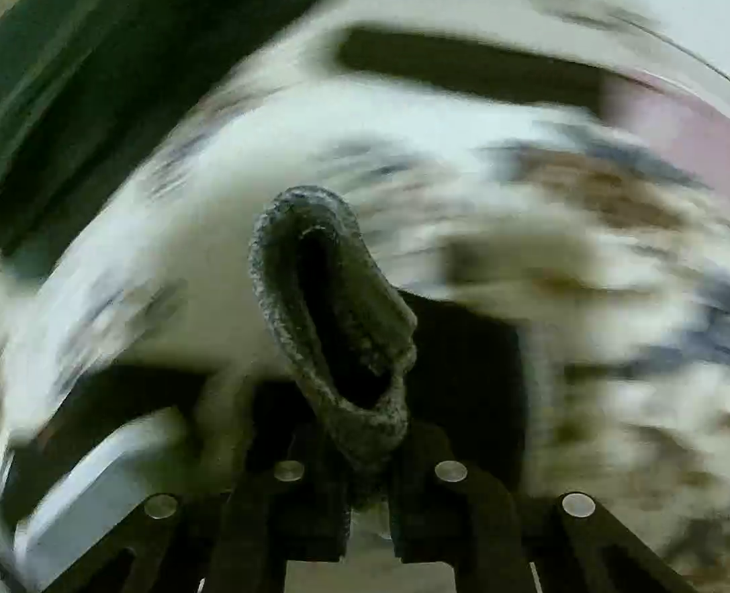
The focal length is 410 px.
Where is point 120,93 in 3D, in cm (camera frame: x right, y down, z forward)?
(-19.0, -15.5, 25.1)

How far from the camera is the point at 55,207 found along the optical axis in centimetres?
26.7

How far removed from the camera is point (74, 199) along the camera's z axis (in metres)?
0.274

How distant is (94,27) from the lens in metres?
0.203

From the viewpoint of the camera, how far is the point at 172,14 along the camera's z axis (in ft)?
0.783

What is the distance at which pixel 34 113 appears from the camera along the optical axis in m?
0.210

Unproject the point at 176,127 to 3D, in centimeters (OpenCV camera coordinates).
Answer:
(-15.4, -13.6, 29.3)

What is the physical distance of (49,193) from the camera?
0.844 feet

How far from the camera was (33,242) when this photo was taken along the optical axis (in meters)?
0.272

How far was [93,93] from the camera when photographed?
0.237 meters

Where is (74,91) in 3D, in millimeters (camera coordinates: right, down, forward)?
(-218, -150, 225)

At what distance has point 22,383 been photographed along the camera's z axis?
26.0 cm
